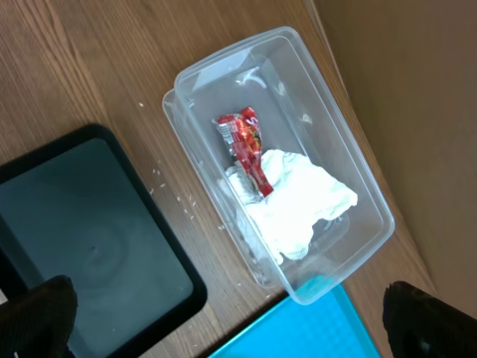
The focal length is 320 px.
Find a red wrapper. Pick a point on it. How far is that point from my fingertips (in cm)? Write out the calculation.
Where the fingertips would meet: at (228, 294), depth ≈ 9.5 cm
Red wrapper: at (238, 124), depth ≈ 46.4 cm
Ahead = object depth − fingertip depth = 46.4 − 9.5 = 36.9 cm
Right of the fingertips ≈ 0.9 cm
Down from the fingertips ≈ -11.3 cm
Straight-line distance = √(ahead² + right² + down²) = √(36.9² + 0.9² + (-11.3)²) = 38.6 cm
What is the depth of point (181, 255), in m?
0.446
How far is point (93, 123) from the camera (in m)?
0.424
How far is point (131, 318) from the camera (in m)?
0.417
